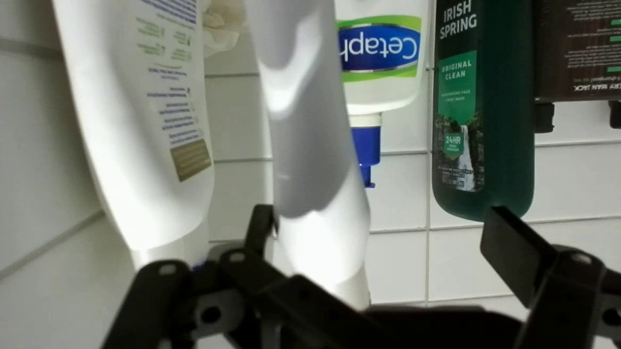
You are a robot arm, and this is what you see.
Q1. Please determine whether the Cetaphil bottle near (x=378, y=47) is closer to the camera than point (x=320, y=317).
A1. No.

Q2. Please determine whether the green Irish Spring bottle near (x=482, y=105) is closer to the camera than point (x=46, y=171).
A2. No.

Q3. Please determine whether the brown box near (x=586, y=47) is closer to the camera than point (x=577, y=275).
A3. No.

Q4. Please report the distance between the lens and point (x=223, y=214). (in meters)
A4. 0.357 meters.

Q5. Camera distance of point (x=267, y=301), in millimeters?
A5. 91 millimeters.

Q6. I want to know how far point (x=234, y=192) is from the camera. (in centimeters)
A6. 35.4 centimeters.

